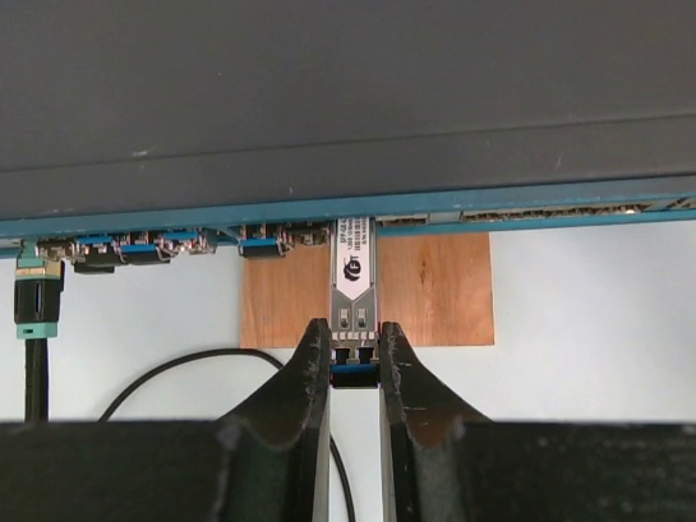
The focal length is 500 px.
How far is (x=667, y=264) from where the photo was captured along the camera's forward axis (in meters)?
0.420

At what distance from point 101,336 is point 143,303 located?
1.95 inches

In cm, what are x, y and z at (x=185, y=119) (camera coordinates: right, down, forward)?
(-4.9, -4.3, 15.2)

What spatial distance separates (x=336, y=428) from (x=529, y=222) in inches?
12.35

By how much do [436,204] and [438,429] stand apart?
0.261ft

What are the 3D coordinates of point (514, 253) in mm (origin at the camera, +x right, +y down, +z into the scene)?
(147, -7, 437)

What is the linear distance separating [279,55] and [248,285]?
0.319 meters

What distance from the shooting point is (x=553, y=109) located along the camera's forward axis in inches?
5.36

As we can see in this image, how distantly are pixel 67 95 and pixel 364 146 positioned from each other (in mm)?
97

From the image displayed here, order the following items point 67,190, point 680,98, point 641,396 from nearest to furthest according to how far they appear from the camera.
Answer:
point 680,98 < point 67,190 < point 641,396

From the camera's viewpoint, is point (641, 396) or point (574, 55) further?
point (641, 396)

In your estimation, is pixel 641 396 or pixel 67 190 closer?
pixel 67 190

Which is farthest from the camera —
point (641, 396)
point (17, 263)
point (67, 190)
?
point (641, 396)

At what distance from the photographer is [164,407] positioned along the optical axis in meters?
0.449

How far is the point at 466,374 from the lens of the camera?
1.398ft

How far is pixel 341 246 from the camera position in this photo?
144mm

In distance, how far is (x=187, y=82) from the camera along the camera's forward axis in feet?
0.506

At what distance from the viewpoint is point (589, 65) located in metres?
0.137

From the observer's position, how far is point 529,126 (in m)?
0.136

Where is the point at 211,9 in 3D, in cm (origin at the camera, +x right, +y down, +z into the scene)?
(-4.2, -7.8, 15.7)

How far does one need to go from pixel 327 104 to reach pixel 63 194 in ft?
0.282

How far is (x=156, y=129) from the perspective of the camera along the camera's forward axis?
153mm

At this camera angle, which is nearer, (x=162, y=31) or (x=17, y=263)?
(x=162, y=31)
